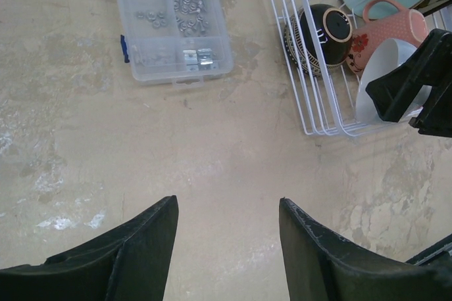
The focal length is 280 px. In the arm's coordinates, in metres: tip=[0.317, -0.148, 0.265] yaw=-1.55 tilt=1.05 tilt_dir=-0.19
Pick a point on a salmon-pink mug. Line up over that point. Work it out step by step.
Salmon-pink mug: pixel (403, 25)
Spot straight below the gripper: (170, 203)
Error right in the picture ~ 0.302 m
Error up in the picture ~ 0.254 m
Picture right, in the arm's axes = (cos(yaw), sin(yaw)) = (cos(-1.55), sin(-1.55)) = (0.021, -1.000)
Picture up, in the arm's axes = (-sin(yaw), cos(yaw)) = (1.000, 0.021)
Move = error right * picture right + error up * picture up = 0.302 * (0.021, -1.000) + 0.254 * (1.000, 0.021) = (0.260, -0.297) m
Goal = tip + move = (0.317, -0.148) + (0.260, -0.297) = (0.577, -0.445) m
Distance to move = sqrt(0.260**2 + (-0.297)**2) = 0.395 m
Lined up before the move (within 0.02 m)? 0.395 >= 0.02, so no
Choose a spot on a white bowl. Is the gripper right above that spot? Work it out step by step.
White bowl: pixel (394, 52)
Spot straight below the gripper: (170, 203)
Error right in the picture ~ 0.251 m
Error up in the picture ~ 0.190 m
Picture right, in the arm's axes = (cos(yaw), sin(yaw)) = (cos(-1.55), sin(-1.55)) = (0.021, -1.000)
Picture up, in the arm's axes = (-sin(yaw), cos(yaw)) = (1.000, 0.021)
Move = error right * picture right + error up * picture up = 0.251 * (0.021, -1.000) + 0.190 * (1.000, 0.021) = (0.195, -0.247) m
Goal = tip + move = (0.317, -0.148) + (0.195, -0.247) = (0.512, -0.395) m
Distance to move = sqrt(0.195**2 + (-0.247)**2) = 0.315 m
Lined up (within 0.02 m)? 0.315 >= 0.02, so no
